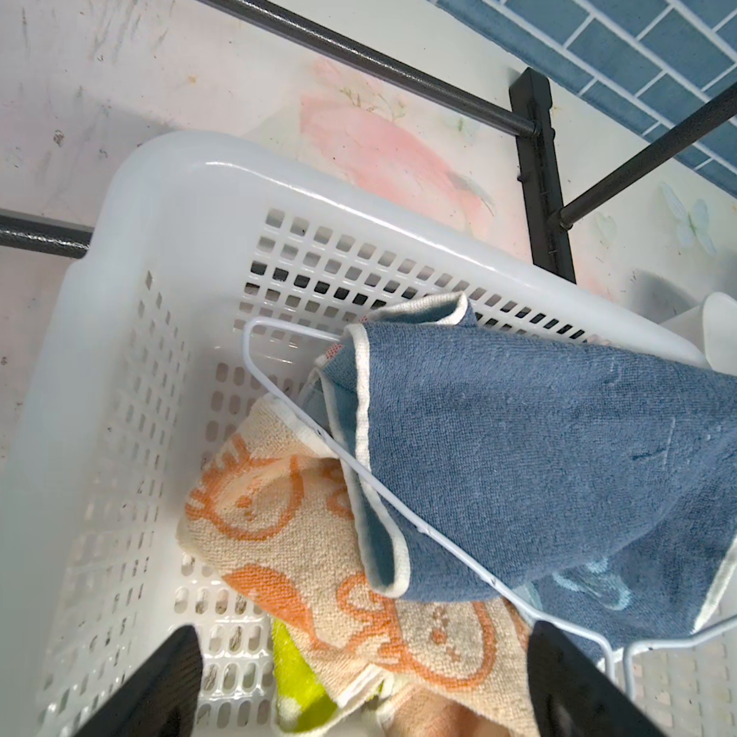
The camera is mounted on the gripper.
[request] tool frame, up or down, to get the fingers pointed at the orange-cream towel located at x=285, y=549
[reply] down
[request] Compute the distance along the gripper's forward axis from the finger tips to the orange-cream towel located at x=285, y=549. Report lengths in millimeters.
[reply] 56 mm
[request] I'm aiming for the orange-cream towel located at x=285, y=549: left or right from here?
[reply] left
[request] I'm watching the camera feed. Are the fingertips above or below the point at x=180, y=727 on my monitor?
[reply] above
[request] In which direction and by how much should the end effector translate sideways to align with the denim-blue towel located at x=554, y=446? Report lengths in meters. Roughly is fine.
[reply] 0.09 m right
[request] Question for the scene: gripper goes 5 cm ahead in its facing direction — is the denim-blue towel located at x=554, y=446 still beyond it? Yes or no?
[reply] yes
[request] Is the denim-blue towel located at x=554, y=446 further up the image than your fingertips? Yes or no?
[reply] yes
